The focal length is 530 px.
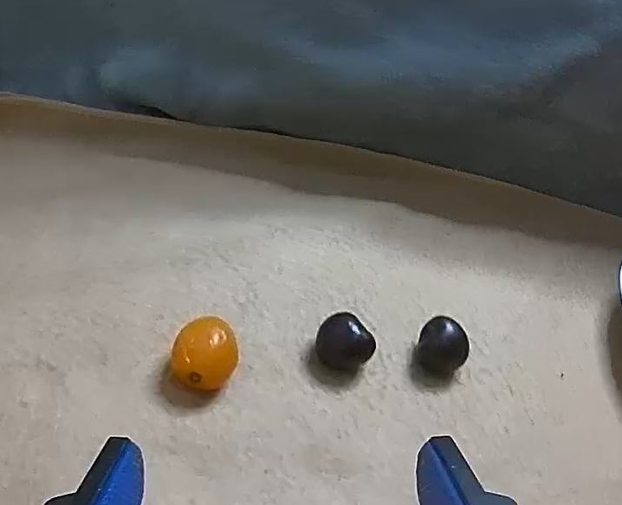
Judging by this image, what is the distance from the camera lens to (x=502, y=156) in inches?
12.64

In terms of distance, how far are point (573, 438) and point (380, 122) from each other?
0.20 m

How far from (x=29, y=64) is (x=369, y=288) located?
22.6 centimetres

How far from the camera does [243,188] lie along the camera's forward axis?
0.28m

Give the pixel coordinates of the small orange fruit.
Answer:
(204, 352)

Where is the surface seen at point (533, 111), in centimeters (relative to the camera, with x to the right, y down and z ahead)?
(13.5, -8.8, 29.8)

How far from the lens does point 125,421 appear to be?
168 mm

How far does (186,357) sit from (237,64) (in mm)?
165

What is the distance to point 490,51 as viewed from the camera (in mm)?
277

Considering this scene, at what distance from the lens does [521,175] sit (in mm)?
335

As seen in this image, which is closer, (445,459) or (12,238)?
(445,459)

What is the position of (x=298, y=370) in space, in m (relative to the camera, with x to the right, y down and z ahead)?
(-0.005, 0.047, 0.208)

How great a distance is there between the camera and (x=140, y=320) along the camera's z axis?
20.2 centimetres

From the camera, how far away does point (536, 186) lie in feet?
1.13

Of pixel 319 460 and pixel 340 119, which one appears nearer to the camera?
pixel 319 460

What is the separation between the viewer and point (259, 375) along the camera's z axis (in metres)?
0.20

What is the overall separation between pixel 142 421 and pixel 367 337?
9.4cm

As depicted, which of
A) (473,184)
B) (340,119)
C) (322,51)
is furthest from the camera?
(473,184)
